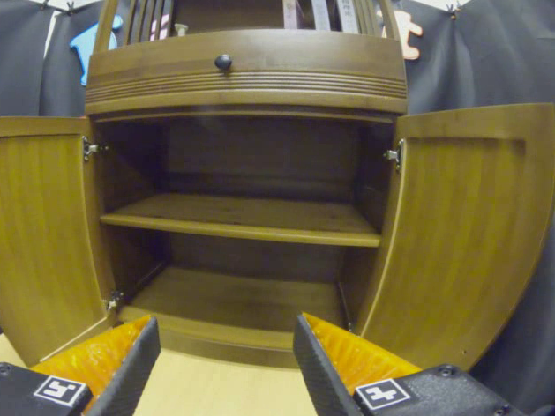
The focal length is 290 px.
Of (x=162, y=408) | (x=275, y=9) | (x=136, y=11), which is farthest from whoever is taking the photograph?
(x=275, y=9)

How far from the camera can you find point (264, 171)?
2.726 feet

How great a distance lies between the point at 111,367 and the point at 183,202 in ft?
2.003

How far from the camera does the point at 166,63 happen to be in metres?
0.390

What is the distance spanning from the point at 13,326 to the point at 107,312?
0.856ft

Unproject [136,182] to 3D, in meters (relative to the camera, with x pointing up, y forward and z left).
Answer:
(0.074, 0.642, 0.353)

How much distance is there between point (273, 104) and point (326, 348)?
0.382 m

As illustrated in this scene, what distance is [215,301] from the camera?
0.689 m

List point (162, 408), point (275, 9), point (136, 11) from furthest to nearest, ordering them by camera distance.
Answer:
point (275, 9)
point (136, 11)
point (162, 408)

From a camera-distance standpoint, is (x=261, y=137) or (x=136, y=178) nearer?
(x=136, y=178)

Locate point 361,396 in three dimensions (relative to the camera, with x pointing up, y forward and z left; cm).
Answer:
(-6.8, 6.9, -3.1)

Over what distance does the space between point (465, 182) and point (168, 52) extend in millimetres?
480

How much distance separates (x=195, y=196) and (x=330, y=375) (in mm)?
709

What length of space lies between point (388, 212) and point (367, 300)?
0.195 meters

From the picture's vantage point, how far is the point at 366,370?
9.1cm

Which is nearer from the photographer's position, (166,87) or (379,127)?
(166,87)

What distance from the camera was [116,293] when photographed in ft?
1.822

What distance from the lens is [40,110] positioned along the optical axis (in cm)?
78.8

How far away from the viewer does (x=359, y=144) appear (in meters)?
0.746

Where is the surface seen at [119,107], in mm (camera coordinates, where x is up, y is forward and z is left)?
(204, 404, 267)

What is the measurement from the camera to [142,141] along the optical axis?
64.9 cm

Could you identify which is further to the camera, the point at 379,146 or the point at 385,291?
the point at 379,146

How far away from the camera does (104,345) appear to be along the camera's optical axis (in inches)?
3.72
